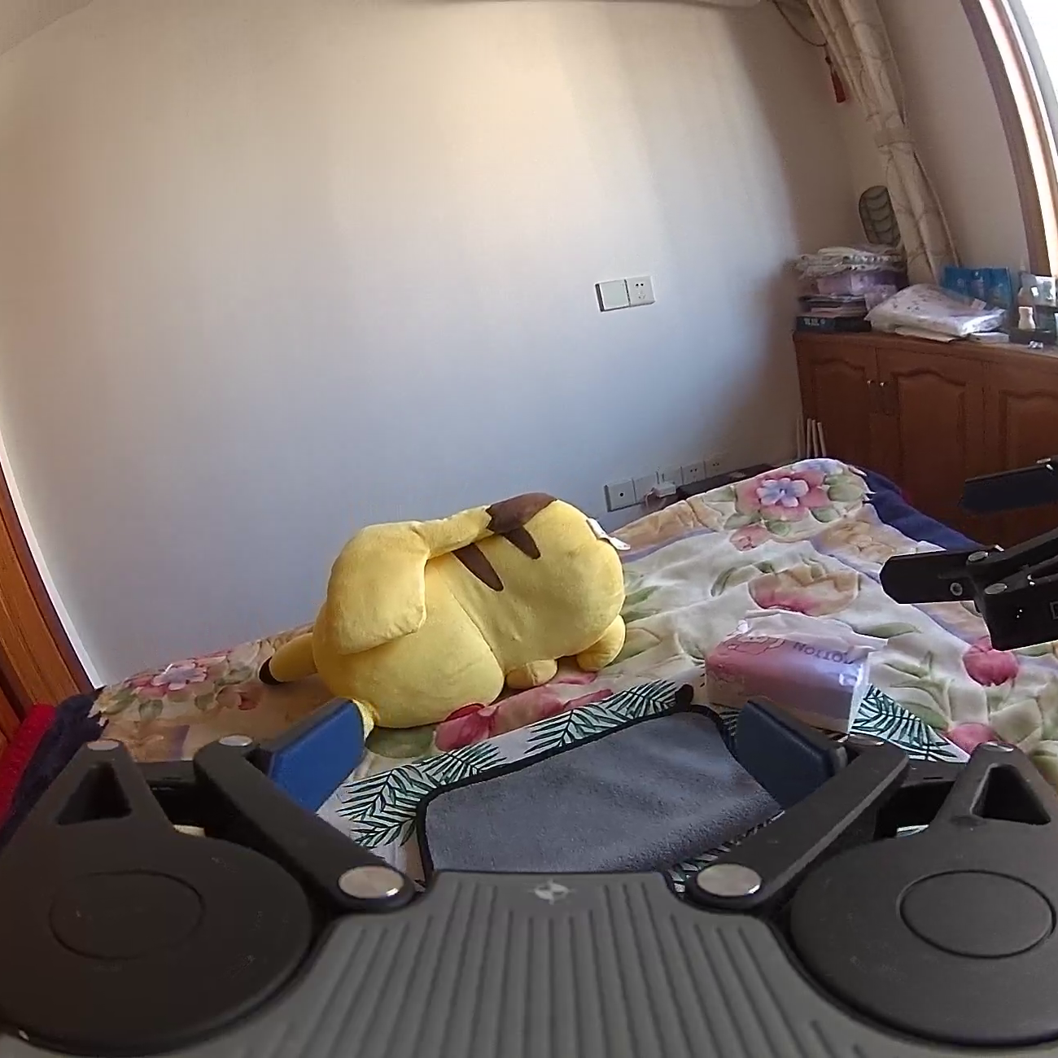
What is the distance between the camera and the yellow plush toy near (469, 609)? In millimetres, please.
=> around 690 mm
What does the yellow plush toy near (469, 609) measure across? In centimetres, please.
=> around 22.4 cm
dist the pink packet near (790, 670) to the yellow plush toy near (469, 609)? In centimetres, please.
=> around 35.9 cm
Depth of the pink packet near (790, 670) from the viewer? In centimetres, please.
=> around 53.2 cm
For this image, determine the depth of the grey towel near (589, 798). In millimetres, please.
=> around 500 mm
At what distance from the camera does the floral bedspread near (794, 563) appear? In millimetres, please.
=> around 870 mm
